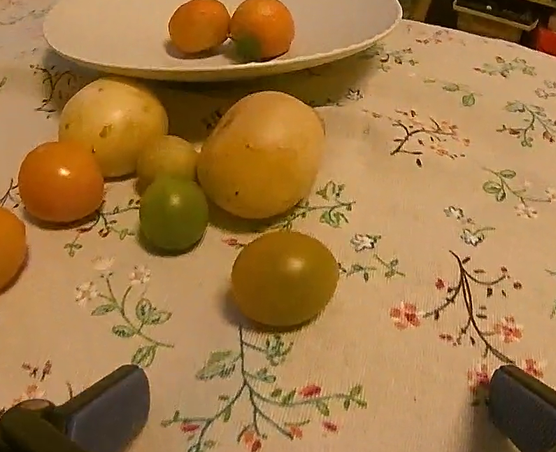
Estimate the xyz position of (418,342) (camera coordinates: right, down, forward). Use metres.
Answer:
(0.044, 0.036, 0.156)

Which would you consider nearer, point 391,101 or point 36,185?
point 36,185

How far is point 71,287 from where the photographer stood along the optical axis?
18.0 centimetres

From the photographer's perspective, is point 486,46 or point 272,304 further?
point 486,46

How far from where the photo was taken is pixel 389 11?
0.934ft

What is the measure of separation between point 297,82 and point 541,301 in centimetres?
18.3

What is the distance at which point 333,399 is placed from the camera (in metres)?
0.14

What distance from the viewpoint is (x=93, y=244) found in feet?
0.64

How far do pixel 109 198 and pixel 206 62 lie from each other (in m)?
0.12

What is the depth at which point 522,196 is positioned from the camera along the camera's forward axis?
212mm

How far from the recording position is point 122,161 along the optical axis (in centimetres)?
21.7

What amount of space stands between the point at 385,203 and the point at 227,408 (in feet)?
0.35

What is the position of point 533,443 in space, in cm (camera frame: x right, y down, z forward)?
(5.7, 4.9, 10.0)

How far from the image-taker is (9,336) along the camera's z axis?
0.16 m

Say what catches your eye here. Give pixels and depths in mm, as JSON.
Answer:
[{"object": "dull olive tomato", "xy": [284, 278], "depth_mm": 150}]

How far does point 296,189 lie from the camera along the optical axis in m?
0.19

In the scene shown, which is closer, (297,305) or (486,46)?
(297,305)

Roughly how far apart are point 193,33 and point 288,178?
0.505ft
